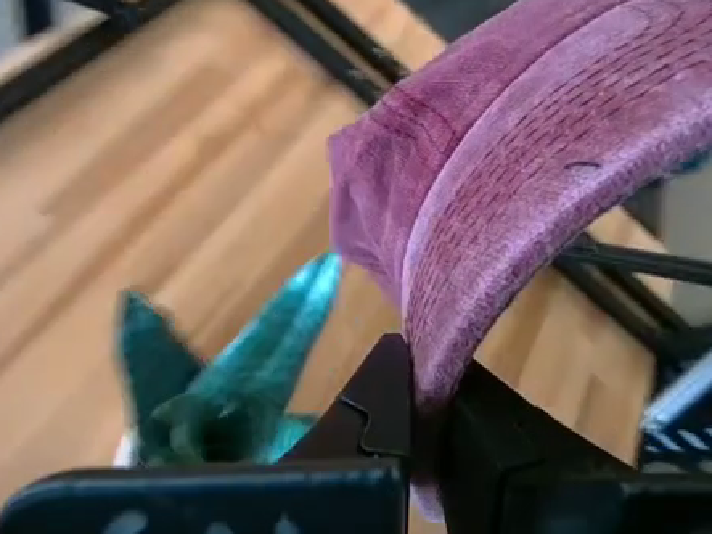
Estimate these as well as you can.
From the lens, the spot at (585, 79) is about 8.4 cm away.
The estimated depth of the spot at (503, 248) from the camera is 7.6 cm.
In this image, the depth of the spot at (39, 320) is roughly 40.3 cm.
The spot at (150, 115) is at a depth of 49.6 cm.
Looking at the spot at (556, 414) and the spot at (29, 316), what sits nearer the lens is the spot at (29, 316).
From the viewpoint of this photo, the spot at (95, 26) is 48.9 cm away.
